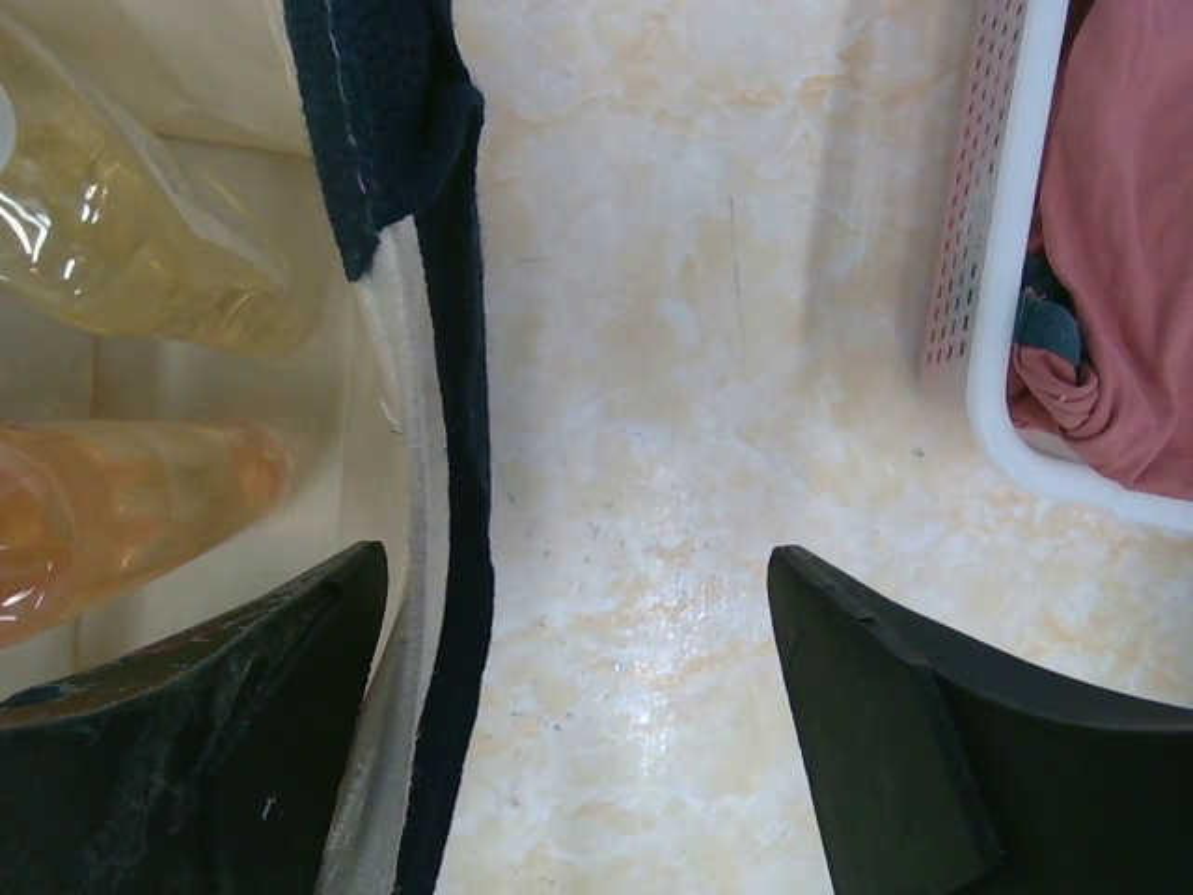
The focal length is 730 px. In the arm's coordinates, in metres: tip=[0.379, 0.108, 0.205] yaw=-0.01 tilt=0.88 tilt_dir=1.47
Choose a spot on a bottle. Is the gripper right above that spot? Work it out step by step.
Bottle: at (125, 247)
Going straight down, the gripper lands at: (534, 496)
Offset right in the image ≈ -0.110 m
Offset up in the image ≈ 0.071 m
Image right, in the arm's axes = (cos(yaw), sin(yaw)) = (cos(-0.01), sin(-0.01)) = (1.000, -0.010)
Image up, in the arm's axes = (-sin(yaw), cos(yaw)) = (0.010, 1.000)
Move = offset right × image right + offset up × image up = -0.110 × (1.000, -0.010) + 0.071 × (0.010, 1.000) = (-0.109, 0.072) m
Goal = tip + move = (0.379, 0.108) + (-0.109, 0.072) = (0.270, 0.180) m
Distance to move = √((-0.109)² + 0.072²) = 0.131 m
Lined up (within 0.02 m)? 0.131 ≥ 0.02, so no
